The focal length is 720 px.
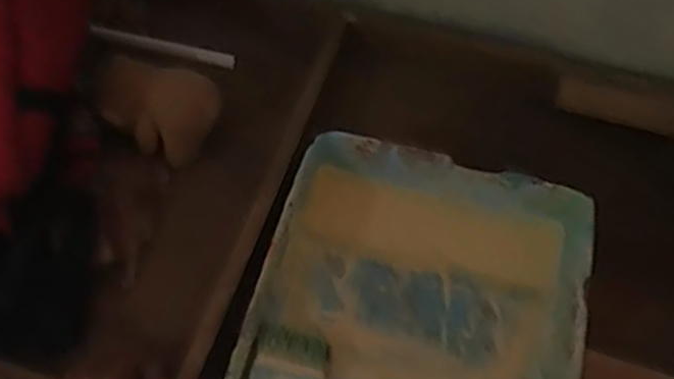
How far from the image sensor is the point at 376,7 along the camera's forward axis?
85.8 cm

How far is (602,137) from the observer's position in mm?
815

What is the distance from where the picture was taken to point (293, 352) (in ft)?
1.984

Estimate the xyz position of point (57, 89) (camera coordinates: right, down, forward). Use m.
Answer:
(-0.263, -0.094, 0.653)

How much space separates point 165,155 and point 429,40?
33.2 centimetres

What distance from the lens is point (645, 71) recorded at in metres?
0.810

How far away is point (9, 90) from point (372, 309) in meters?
0.383

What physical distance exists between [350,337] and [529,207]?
0.220 meters

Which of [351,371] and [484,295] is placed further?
[484,295]

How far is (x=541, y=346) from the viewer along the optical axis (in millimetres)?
663

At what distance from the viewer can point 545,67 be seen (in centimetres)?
82.8

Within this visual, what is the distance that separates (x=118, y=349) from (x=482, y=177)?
1.264ft

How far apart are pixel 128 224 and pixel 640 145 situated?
54.7cm

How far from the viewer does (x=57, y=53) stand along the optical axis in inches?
25.38

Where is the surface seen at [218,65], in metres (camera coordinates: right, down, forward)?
(-0.134, -0.137, 0.797)

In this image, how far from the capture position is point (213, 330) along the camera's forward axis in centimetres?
62.0

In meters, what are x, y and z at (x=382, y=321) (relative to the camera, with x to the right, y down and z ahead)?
(0.040, 0.123, 0.663)

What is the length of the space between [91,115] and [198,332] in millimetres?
242

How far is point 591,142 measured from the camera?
0.818m

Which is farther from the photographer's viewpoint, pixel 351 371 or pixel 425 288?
pixel 425 288
